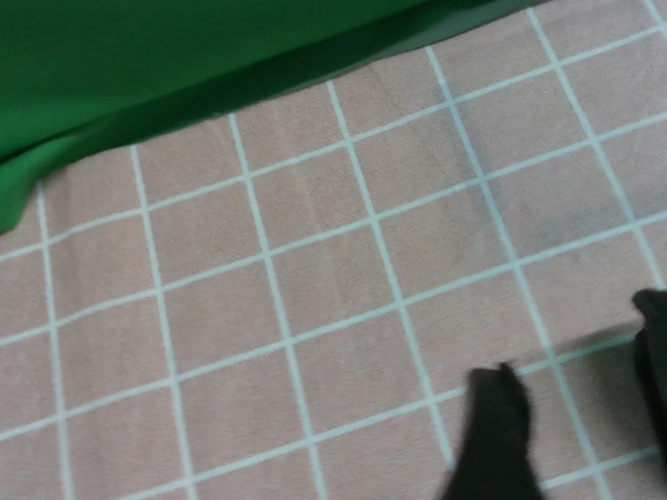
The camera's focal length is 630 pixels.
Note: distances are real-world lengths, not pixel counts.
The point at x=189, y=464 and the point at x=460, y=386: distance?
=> 10.4 cm
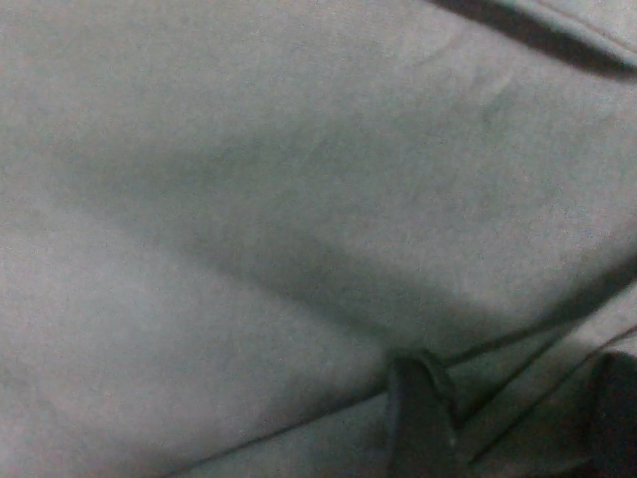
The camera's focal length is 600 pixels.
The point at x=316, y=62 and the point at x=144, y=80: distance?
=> 4.0 cm
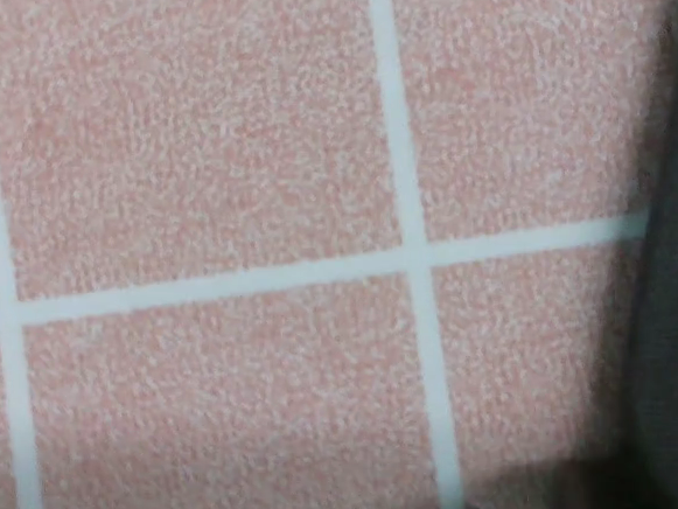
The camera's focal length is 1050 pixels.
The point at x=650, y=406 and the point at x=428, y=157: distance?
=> 3.5 cm
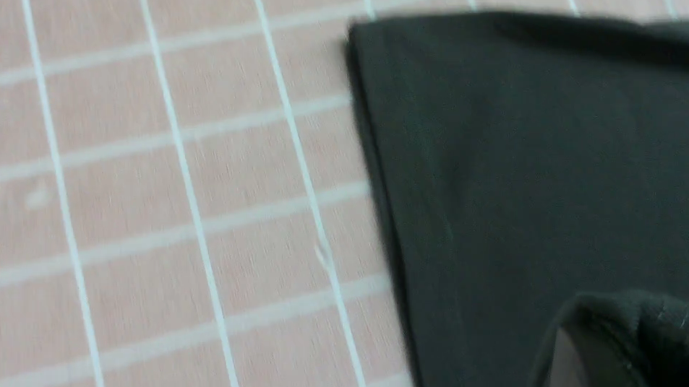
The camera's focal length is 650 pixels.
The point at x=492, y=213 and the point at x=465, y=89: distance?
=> 5.7 cm
